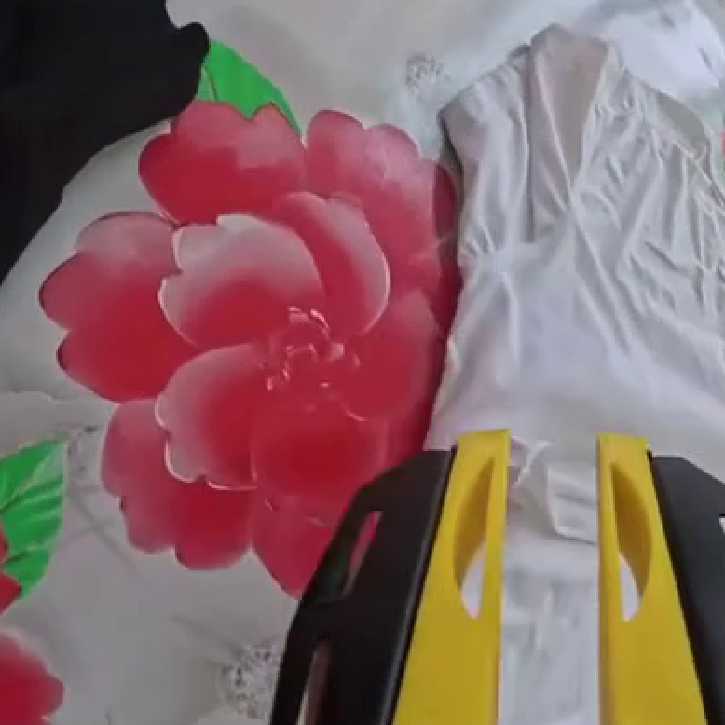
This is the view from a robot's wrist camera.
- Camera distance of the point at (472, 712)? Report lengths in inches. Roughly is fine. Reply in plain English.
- Measured from the camera, the point at (472, 712) is 2 inches away.
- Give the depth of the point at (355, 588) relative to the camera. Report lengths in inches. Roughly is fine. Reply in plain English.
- In camera coordinates, the point at (355, 588) has a depth of 3 inches.
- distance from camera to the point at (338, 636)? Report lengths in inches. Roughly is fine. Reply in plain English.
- Measured from the camera, the point at (338, 636) is 3 inches away.
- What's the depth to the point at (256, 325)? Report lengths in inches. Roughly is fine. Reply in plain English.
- The camera sees the point at (256, 325) at a depth of 7 inches.
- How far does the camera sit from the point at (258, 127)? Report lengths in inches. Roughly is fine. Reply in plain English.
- In camera coordinates, the point at (258, 127) has a depth of 7 inches.
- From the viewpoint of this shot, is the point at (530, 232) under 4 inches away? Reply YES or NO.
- NO.
